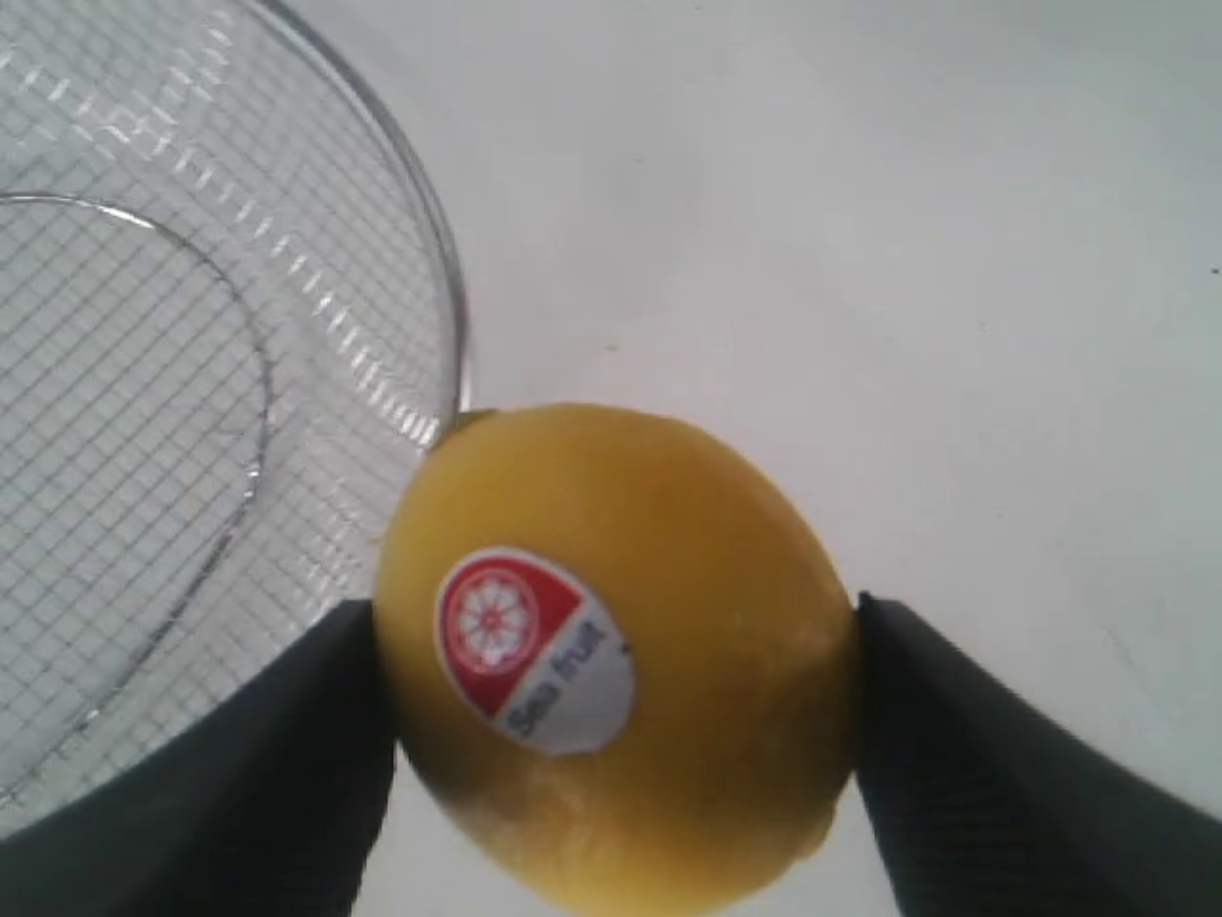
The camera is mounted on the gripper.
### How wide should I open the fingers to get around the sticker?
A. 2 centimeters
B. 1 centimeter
A

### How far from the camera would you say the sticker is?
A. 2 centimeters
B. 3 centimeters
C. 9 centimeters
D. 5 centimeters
C

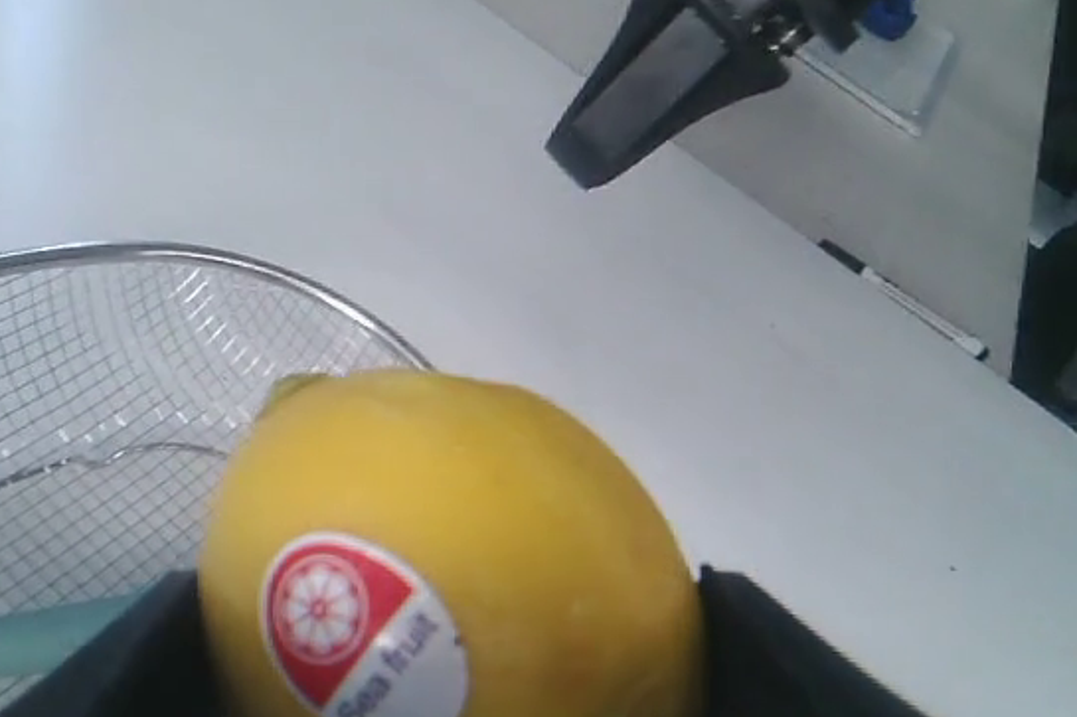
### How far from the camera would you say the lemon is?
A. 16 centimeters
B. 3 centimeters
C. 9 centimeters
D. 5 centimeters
C

